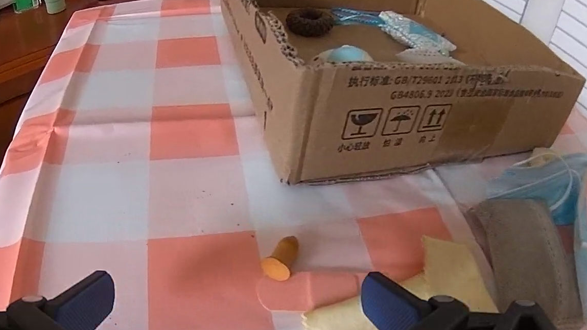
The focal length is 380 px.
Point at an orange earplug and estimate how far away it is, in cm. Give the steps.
Location: (277, 264)
Edges: (268, 276), (298, 243)
Size in pixels = √((298 - 268)² + (276 - 243)²) = 45 px
Physical size ≈ 2.2 cm
Distance from the camera = focal length · physical size / size in pixels = 380 · 2.2 / 45 = 18.6 cm
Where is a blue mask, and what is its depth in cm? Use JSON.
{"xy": [558, 181], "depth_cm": 17.5}
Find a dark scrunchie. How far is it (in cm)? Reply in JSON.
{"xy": [308, 22], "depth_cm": 30.8}
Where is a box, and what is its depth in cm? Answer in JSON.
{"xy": [334, 121], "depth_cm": 17.9}
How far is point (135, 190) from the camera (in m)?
0.211
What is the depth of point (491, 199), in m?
0.194
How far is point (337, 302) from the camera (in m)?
0.165
